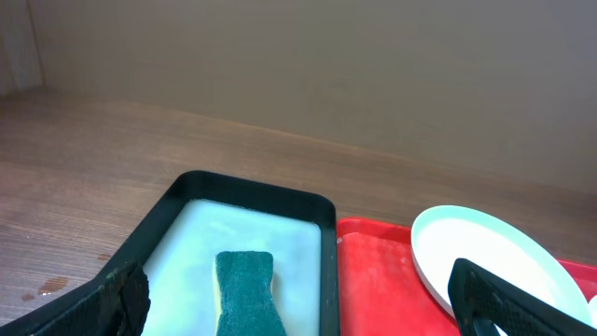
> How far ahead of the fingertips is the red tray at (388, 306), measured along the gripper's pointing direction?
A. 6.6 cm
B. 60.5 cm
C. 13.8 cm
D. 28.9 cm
C
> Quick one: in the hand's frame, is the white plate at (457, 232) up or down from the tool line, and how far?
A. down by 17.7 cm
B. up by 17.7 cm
A
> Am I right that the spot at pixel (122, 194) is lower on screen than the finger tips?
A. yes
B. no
B
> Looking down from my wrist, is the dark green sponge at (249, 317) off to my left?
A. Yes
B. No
A
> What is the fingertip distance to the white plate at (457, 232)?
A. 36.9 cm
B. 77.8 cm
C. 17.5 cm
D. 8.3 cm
A
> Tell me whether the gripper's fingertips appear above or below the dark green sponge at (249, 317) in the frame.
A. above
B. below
A
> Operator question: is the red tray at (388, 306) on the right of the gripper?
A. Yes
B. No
A
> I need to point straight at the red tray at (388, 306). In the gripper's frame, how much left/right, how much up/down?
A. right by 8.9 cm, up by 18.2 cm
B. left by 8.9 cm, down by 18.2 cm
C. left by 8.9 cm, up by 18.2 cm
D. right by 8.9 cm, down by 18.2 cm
D
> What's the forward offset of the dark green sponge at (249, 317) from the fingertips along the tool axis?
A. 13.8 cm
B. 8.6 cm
B
